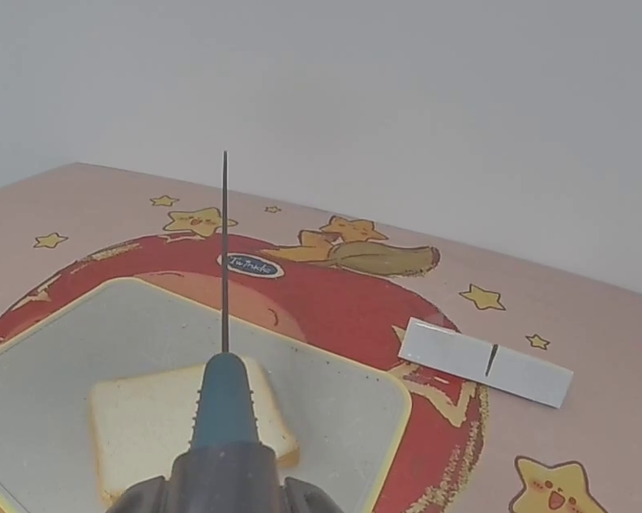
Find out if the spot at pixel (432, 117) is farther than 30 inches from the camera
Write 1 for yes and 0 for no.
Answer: 0
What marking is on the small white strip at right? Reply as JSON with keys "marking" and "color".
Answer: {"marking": "short line across it", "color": "black"}
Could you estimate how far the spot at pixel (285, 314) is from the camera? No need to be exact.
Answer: 12 inches
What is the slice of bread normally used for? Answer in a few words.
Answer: eating, such as in sandwiches
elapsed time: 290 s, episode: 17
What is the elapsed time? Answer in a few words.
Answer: 290 s
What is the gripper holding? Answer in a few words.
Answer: a thin-bladed tool with a teal handle
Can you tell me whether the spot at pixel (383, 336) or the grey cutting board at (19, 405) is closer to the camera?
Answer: the grey cutting board at (19, 405)
